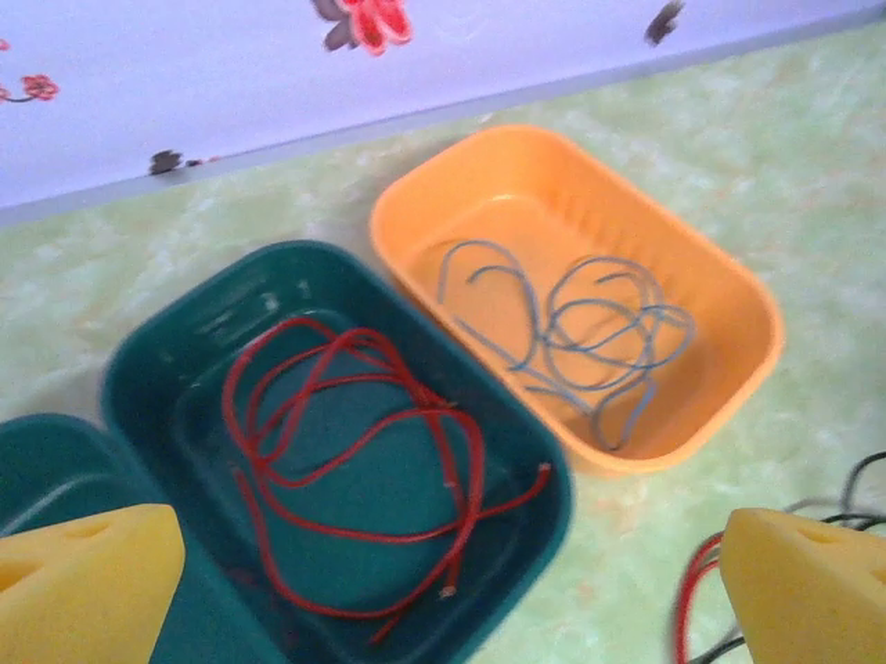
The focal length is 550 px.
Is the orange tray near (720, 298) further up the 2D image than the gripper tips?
yes
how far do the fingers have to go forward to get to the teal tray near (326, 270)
about 25.4 cm
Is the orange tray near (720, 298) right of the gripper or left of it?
right
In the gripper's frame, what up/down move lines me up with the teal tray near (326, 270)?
down by 6.4 cm
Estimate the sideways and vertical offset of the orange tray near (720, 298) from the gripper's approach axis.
right by 17.2 cm; down by 7.8 cm
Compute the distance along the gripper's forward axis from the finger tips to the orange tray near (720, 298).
about 24.8 cm
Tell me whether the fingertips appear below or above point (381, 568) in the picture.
above
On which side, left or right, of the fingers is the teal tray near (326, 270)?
left
